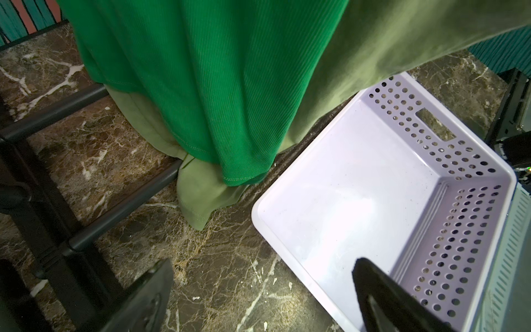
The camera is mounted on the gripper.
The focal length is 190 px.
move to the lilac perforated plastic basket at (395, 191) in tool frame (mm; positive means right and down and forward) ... (241, 108, 211)
